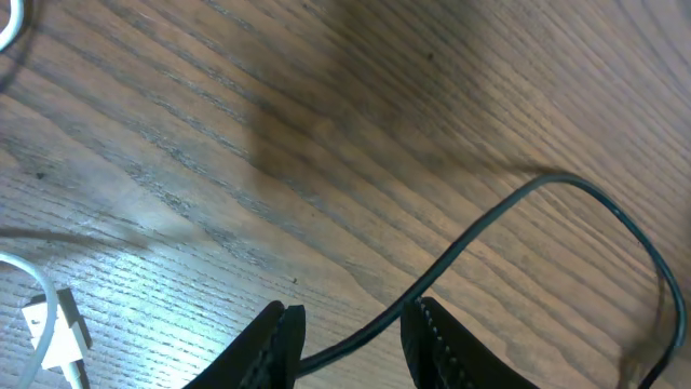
- Image vertical correction to aim the jaws at the white plug: down
- camera-to-white plug distance: 0.13 m
- the white plug L-R distance from jaws: 0.11 m to the left
